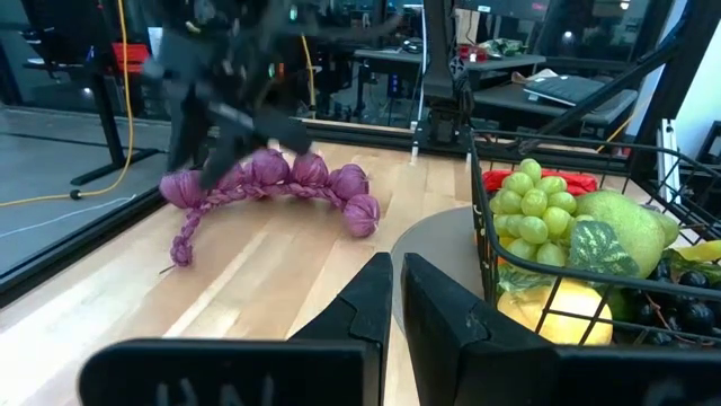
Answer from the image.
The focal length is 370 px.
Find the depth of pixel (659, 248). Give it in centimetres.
Roughly 27.8 centimetres.

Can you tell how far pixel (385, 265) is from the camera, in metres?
Roughly 0.093 metres.

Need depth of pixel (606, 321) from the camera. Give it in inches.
Depth: 9.4 inches.

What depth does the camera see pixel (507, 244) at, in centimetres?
Looks like 32.8 centimetres.

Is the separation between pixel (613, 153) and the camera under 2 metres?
yes

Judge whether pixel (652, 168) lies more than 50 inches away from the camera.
no

